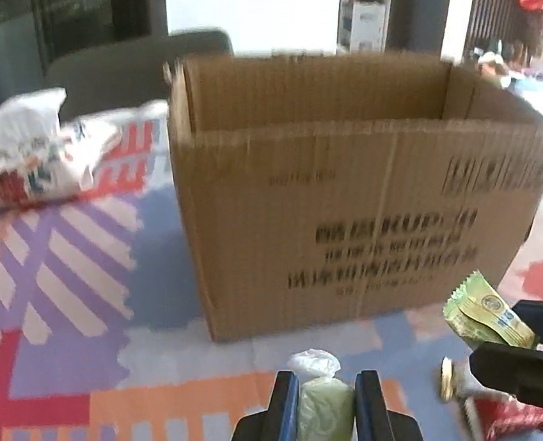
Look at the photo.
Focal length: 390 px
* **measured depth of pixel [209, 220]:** 18.7 cm
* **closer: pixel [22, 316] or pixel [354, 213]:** pixel [354, 213]
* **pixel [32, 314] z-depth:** 28.2 cm
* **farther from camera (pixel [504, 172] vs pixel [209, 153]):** pixel [504, 172]
